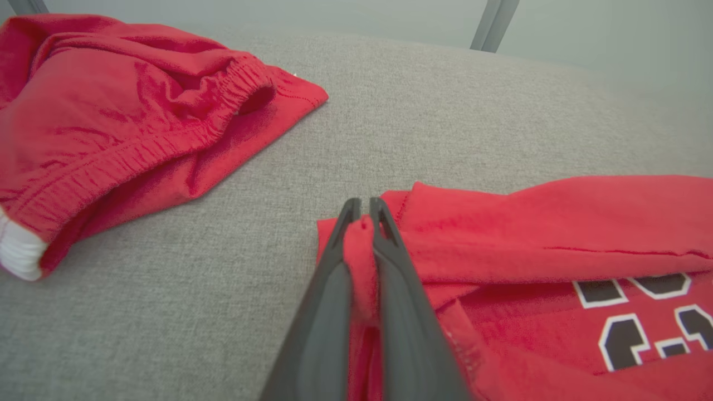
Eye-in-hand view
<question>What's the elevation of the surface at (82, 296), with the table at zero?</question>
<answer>0.0cm</answer>
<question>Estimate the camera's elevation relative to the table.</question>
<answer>12.9cm</answer>
